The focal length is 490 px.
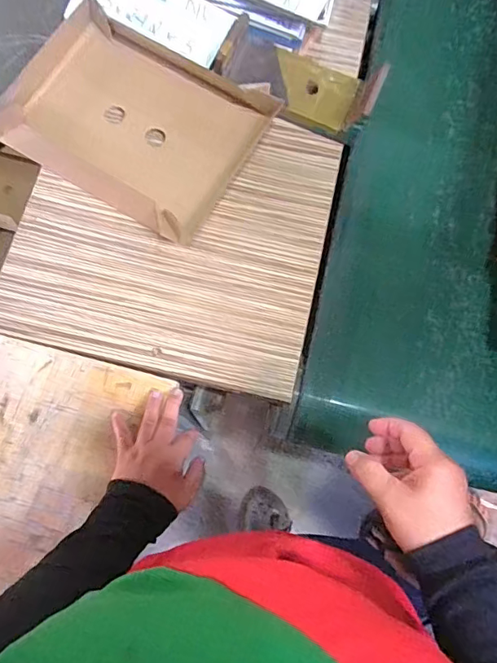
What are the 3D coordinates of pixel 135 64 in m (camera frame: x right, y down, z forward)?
(-0.170, -0.399, 0.745)

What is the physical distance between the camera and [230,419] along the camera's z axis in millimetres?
1338

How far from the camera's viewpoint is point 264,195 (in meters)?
0.716

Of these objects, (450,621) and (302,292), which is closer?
(450,621)

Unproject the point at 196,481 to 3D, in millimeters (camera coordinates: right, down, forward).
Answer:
(-61, 175, 568)

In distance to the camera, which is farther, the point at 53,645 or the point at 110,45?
the point at 110,45

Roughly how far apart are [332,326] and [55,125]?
0.491 metres

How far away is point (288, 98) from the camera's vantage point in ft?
2.411

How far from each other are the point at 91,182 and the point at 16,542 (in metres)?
0.483

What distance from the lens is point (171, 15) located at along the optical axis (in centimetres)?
76.3

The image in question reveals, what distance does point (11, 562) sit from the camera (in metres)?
0.539

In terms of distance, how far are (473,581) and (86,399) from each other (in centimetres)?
44.4

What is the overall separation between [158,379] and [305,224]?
303 mm

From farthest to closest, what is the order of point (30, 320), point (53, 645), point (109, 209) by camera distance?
point (109, 209)
point (30, 320)
point (53, 645)

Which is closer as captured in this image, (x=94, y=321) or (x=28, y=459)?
(x=28, y=459)

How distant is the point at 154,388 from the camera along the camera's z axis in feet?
1.973

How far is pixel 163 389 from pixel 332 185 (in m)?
0.383

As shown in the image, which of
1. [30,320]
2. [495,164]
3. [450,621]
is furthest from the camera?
[495,164]

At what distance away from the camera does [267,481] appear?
132.6 cm

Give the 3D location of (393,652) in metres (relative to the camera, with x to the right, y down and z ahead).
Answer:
(0.067, 0.149, 0.229)

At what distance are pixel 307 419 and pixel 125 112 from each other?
0.520 meters

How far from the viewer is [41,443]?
581 millimetres

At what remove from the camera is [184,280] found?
2.200 feet
